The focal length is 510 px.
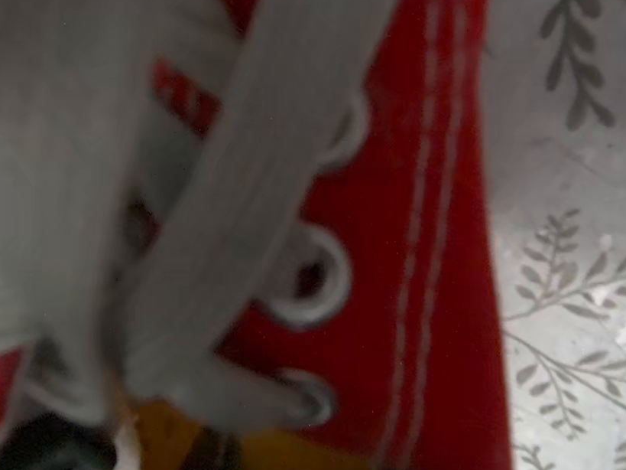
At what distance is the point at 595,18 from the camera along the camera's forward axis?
3.25 inches

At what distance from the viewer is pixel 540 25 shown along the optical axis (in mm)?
85

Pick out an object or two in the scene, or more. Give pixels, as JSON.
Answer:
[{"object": "shoe", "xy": [429, 172]}]

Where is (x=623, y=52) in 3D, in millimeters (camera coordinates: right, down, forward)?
(53, -29, 85)

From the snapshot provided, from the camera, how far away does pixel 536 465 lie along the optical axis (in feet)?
0.477

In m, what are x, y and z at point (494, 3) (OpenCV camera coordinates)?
(0.031, -0.038, 0.084)

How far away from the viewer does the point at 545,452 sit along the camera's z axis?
14.2 cm

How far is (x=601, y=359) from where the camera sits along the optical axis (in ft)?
0.400

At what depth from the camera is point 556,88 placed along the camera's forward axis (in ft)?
0.297

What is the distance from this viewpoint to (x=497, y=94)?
0.306ft

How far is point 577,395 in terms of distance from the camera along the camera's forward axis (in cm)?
12.9
